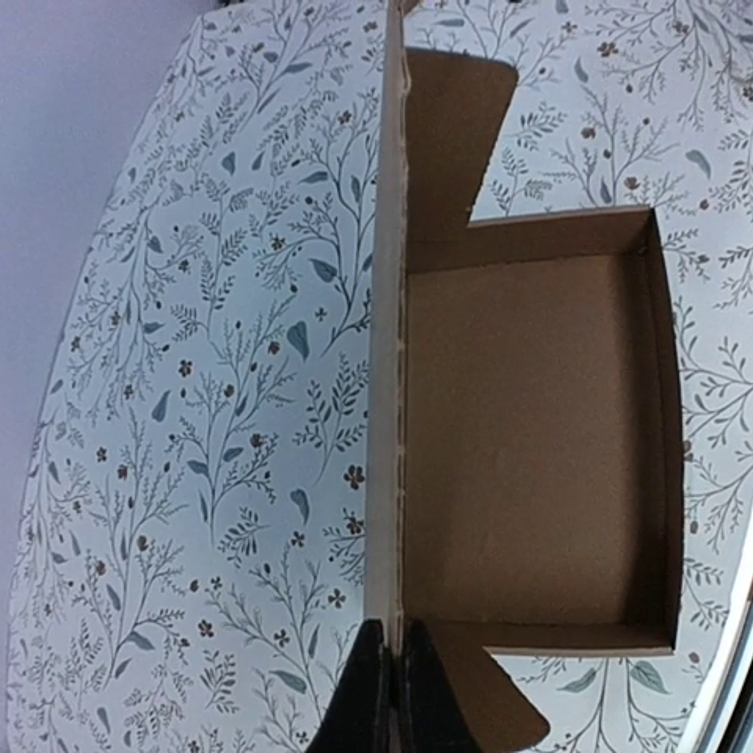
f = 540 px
the box at (x=524, y=502) depth along approach from the jaw tips ... 20.4 cm
the box at (x=524, y=502) side-to-side offset from the fingertips ... right by 8.4 cm
